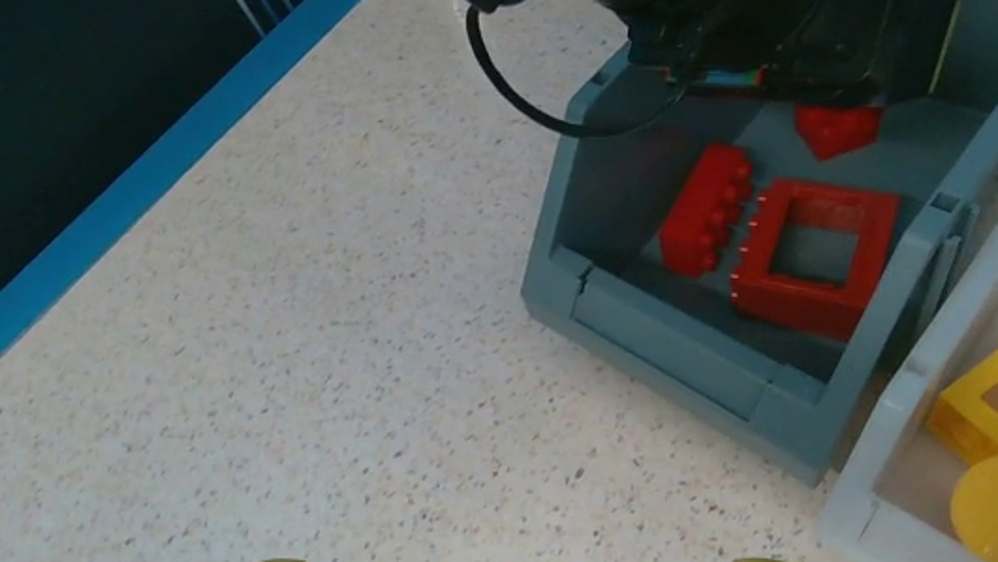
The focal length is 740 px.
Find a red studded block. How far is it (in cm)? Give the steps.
Pixel: (707, 209)
Endpoints: (676, 271), (736, 148)
Apparent span = sqrt((736 - 676)^2 + (271 - 148)^2) = 137 px
True span ≈ 7.0 cm
Depth = focal length * true span / apparent span = 740 * 7.0 / 137 = 37.8 cm
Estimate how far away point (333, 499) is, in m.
0.374
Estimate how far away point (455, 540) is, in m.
0.345
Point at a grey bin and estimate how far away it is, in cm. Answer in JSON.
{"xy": [711, 363], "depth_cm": 29.4}
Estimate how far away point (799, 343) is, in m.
0.343
